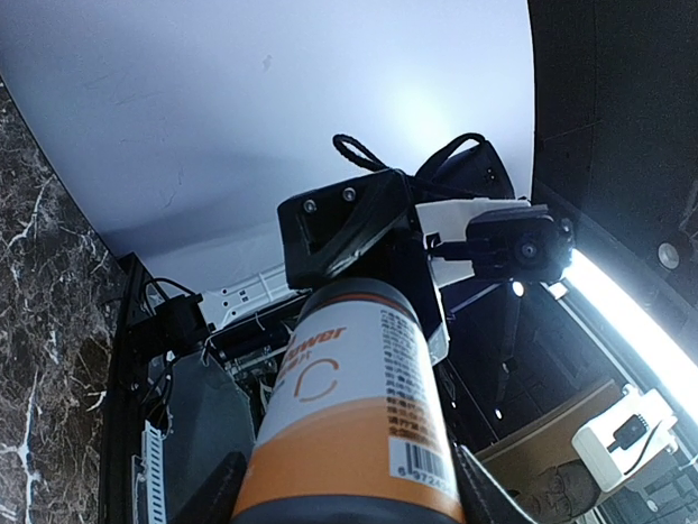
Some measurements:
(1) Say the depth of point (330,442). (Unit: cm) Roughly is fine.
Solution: 7 cm
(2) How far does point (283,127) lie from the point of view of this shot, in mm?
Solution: 652 mm
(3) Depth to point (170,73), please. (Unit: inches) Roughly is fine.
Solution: 21 in
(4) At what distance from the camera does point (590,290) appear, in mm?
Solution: 601 mm
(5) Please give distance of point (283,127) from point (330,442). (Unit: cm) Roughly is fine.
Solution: 65 cm
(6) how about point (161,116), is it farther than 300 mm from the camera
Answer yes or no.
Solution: yes
